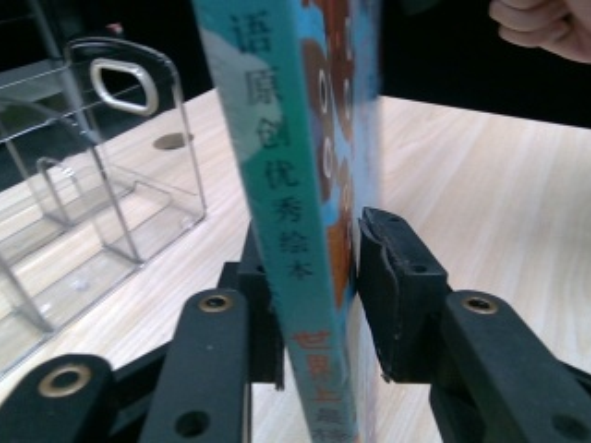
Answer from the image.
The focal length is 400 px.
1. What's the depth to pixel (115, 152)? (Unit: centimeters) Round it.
From the viewpoint of this photo, pixel (115, 152) is 40 cm away.
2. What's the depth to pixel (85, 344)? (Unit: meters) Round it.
Relative to the camera, pixel (85, 344) sits at a depth of 0.27 m.
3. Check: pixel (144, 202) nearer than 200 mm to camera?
no
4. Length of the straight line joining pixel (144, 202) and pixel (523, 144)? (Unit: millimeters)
Taking depth into account, pixel (144, 202) and pixel (523, 144) are 418 mm apart.
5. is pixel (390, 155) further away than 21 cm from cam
yes
